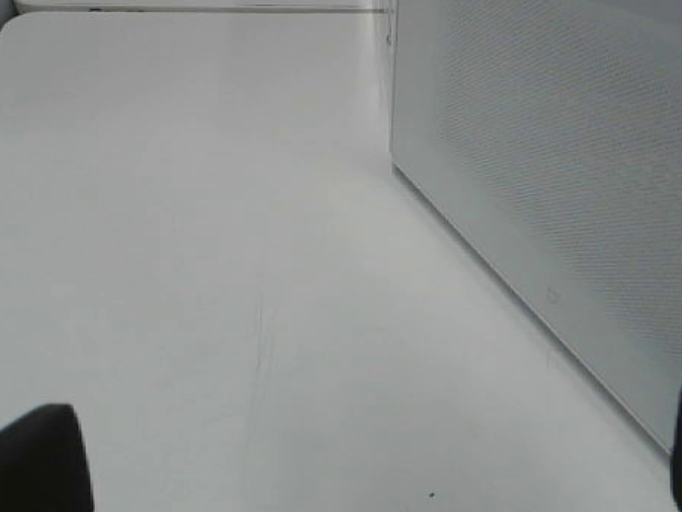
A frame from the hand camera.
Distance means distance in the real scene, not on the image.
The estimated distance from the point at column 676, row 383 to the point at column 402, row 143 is 25 centimeters.
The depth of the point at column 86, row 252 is 50 centimeters.
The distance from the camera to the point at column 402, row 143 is 52 centimeters.
